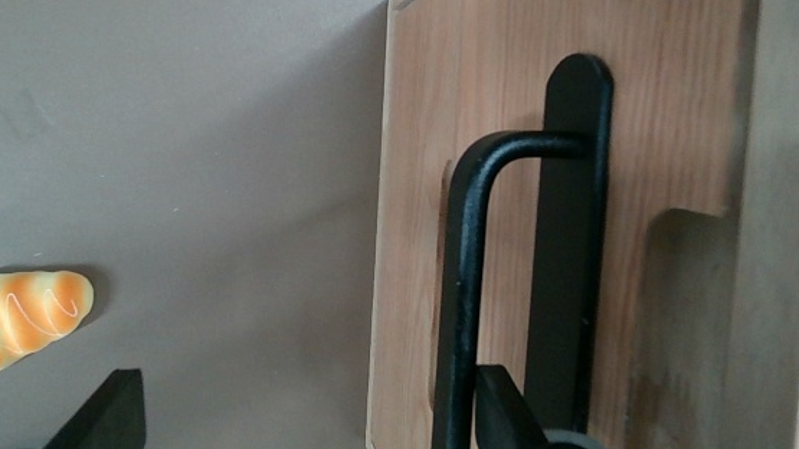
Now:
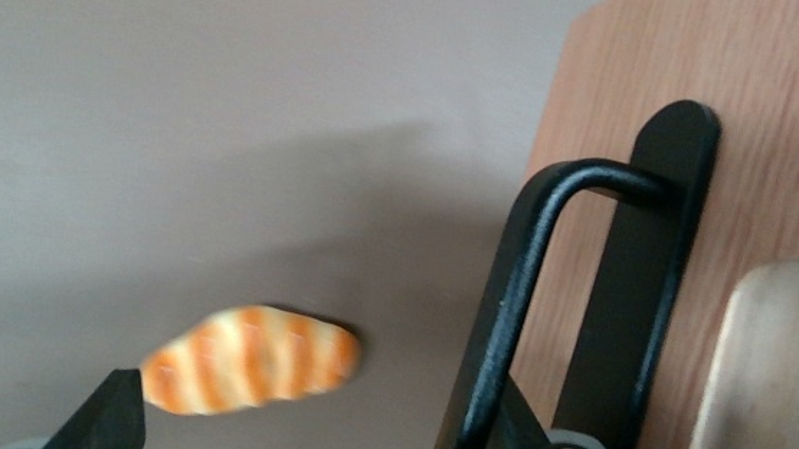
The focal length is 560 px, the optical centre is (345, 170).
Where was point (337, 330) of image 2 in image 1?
[61, 275]
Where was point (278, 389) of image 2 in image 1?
[12, 347]
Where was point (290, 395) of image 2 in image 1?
[26, 348]
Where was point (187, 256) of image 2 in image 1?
out of view
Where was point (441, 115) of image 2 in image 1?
[106, 34]
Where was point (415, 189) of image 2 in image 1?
[104, 117]
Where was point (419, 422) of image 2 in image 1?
[183, 333]
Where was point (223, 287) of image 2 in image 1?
out of view
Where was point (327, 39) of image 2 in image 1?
out of view
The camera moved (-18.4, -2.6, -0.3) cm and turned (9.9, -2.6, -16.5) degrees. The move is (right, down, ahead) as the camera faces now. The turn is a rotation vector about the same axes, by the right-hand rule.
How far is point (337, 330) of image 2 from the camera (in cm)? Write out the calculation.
In image 1: (61, 275)
Lens distortion: small
With the camera's turn undone = (61, 275) rotated by (-9.9, 2.6, 16.5) degrees = (51, 290)
Parallax in x = 51 - 337 = -286 px
Pixels from centre = 51 - 345 = -294 px
Depth = (focal length * move right - pixels from centre * move ahead) / parallax = (560 * (-18.4) - (-294) * (-0.3)) / (-286) = (-10304 - 88.2) / (-286) = -10392.2 / (-286) = 36.3 cm
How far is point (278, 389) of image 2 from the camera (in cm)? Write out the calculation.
In image 1: (12, 347)
Lens distortion: small
With the camera's turn undone = (12, 347) rotated by (-9.9, 2.6, 16.5) degrees = (-23, 348)
Parallax in x = -23 - 278 = -301 px
Pixels from centre = -23 - 345 = -368 px
Depth = (focal length * move right - pixels from centre * move ahead) / parallax = (560 * (-18.4) - (-368) * (-0.3)) / (-301) = (-10304 - 110.4) / (-301) = -10414.4 / (-301) = 34.6 cm
